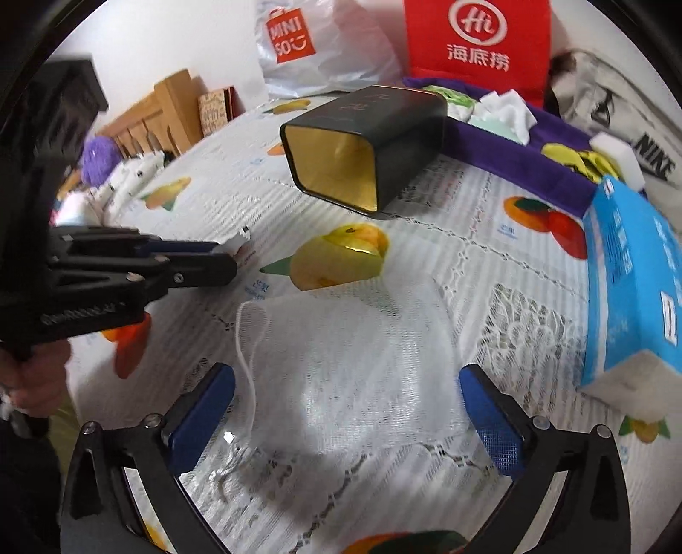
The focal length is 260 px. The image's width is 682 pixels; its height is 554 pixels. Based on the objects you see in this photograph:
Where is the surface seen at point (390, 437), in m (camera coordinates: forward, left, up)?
(0.099, -0.019, -0.063)

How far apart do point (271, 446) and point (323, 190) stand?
6.63 inches

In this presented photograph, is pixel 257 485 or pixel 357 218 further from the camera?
pixel 357 218

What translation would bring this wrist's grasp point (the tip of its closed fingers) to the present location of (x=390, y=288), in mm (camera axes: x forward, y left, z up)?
(13, -23, 37)

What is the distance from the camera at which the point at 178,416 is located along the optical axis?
0.065m

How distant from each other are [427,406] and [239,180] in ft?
0.817

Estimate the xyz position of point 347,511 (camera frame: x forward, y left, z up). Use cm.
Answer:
(8.2, 0.0, -9.4)

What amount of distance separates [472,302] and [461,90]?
35.6cm

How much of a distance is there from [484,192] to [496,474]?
7.67 inches

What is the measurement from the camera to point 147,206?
0.773 feet

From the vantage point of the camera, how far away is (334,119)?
5.51 inches

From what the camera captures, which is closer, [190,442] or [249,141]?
[190,442]

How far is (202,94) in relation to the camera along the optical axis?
601 millimetres

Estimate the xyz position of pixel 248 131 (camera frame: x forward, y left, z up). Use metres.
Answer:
(0.309, 0.142, 0.228)

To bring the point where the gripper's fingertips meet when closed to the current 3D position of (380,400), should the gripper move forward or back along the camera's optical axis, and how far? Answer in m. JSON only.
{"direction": "back", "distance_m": 0.020}

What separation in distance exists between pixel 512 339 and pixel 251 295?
0.148 m

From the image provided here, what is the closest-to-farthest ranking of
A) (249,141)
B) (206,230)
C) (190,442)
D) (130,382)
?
1. (190,442)
2. (130,382)
3. (206,230)
4. (249,141)

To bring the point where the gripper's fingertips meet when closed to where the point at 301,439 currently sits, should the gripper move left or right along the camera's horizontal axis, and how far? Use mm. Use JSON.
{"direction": "left", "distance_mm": 21}

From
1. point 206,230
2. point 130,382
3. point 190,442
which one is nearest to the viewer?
point 190,442

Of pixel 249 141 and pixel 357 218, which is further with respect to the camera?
pixel 249 141

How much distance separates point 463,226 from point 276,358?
0.468 feet

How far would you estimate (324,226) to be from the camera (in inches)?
6.91

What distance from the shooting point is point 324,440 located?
10.1cm

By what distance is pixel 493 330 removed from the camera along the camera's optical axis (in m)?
0.121

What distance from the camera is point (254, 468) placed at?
0.095 m

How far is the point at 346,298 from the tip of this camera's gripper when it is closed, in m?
0.034

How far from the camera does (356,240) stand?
164 millimetres
